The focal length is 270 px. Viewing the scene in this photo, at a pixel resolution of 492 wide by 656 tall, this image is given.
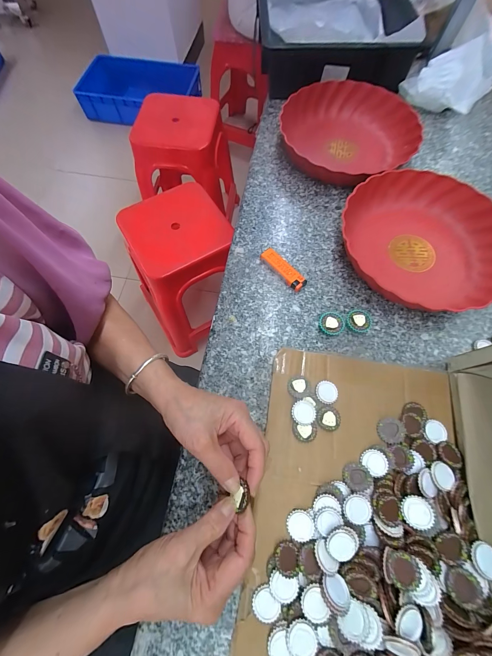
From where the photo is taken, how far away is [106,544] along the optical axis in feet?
0.999

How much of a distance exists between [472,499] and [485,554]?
4.6 cm

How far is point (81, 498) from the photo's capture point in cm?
28.0

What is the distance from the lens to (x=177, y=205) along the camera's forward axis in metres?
0.813

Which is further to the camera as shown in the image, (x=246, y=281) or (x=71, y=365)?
(x=246, y=281)

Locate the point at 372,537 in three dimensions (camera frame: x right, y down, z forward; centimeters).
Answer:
(13.0, 21.4, 27.2)

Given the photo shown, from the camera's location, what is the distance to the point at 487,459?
30.0cm

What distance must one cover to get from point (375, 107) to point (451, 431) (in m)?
0.571

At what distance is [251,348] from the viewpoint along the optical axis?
365mm

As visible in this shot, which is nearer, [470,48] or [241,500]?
[241,500]

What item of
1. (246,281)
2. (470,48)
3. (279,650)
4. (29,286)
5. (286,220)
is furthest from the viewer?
(470,48)

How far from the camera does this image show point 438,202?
0.432 metres

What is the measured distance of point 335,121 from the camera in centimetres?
53.5

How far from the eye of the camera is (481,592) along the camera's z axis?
236 mm

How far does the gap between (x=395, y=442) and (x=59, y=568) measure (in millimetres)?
384

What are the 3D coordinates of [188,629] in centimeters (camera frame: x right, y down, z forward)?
(-5.6, 29.1, 25.8)

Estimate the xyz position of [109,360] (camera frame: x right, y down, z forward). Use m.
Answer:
(-0.158, 0.037, 0.309)

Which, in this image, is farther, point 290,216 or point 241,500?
point 290,216

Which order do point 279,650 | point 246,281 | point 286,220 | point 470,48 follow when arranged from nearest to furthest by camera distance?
point 279,650
point 246,281
point 286,220
point 470,48

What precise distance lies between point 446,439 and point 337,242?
0.305 metres

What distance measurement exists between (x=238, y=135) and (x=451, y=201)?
1.332m

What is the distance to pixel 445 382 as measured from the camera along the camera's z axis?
0.335 meters

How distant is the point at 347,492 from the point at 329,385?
0.114m
